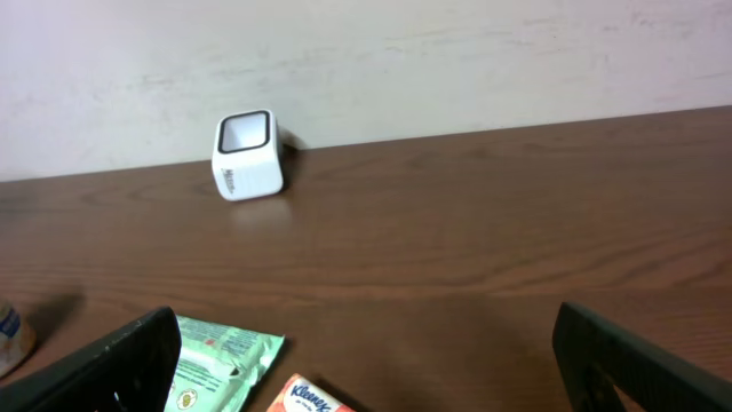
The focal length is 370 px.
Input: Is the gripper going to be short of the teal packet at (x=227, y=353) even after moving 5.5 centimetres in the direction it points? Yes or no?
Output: yes
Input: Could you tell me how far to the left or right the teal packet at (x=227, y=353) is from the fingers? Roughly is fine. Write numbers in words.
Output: left: ten centimetres
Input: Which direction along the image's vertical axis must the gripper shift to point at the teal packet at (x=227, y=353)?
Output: down
